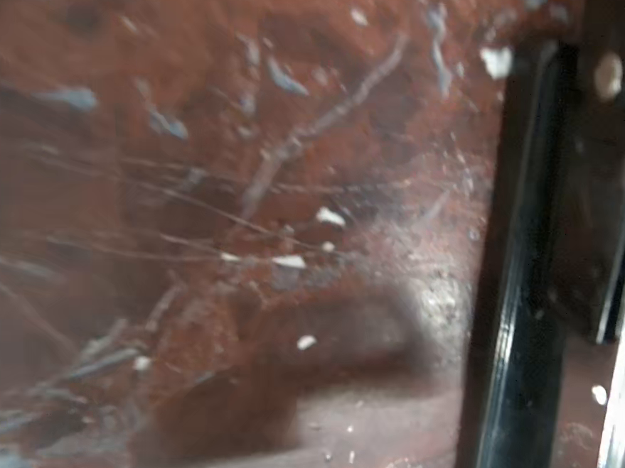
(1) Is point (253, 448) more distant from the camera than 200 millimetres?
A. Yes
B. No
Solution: B.
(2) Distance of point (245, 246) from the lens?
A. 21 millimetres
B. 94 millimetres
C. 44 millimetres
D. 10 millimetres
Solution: B.
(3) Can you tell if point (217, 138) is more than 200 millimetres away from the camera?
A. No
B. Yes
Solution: A.
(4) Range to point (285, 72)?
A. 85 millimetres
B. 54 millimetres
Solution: A.
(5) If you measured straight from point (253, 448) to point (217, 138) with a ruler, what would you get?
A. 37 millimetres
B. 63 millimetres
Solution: B.
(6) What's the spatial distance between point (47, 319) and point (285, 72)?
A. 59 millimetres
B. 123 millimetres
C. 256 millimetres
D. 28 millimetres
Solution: A.
